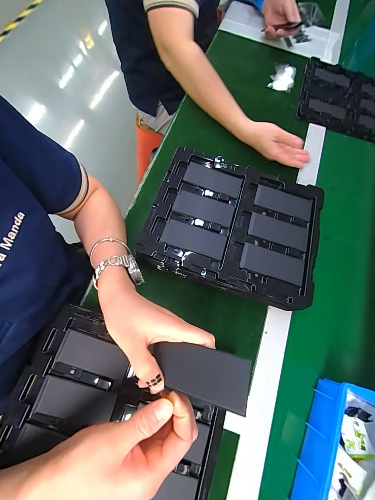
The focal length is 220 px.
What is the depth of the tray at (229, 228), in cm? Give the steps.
Edges: (151, 204), (316, 257)
True size ~ 30.1 cm
Apparent size = sqrt((316 - 151)**2 + (257 - 204)**2) = 173 px
Distance = focal length * true size / apparent size = 220 * 30.1 / 173 = 38.3 cm
